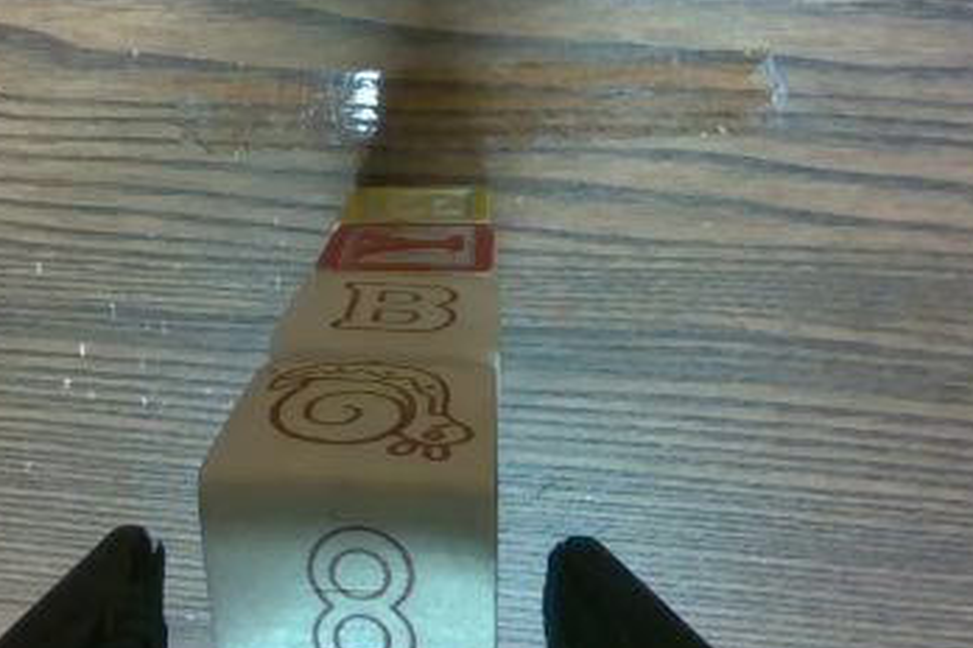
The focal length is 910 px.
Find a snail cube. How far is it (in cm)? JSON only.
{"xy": [350, 462], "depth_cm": 9.1}
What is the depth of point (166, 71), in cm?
20.3
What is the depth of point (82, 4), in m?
0.201
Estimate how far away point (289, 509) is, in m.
0.089
